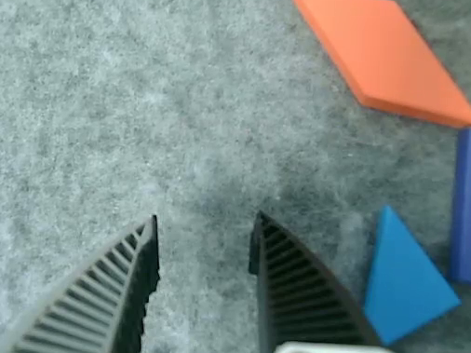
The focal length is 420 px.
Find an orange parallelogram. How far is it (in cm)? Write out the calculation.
Pixel: (394, 74)
Opposite edges: (348, 82), (417, 32)
Span in the image = √((417 − 348)² + (82 − 32)²) = 85 px
Real span ≈ 2.6 cm
Depth = focal length × real span / span in the image = 420 × 2.6 / 85 = 12.8 cm
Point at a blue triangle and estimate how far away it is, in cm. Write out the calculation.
Pixel: (409, 293)
Opposite edges: (367, 293), (424, 253)
Span in the image = √((424 − 367)² + (293 − 253)²) = 70 px
Real span ≈ 2.1 cm
Depth = focal length × real span / span in the image = 420 × 2.1 / 70 = 12.6 cm
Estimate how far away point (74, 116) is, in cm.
17.0
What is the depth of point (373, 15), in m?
0.139
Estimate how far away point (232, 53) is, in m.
0.158
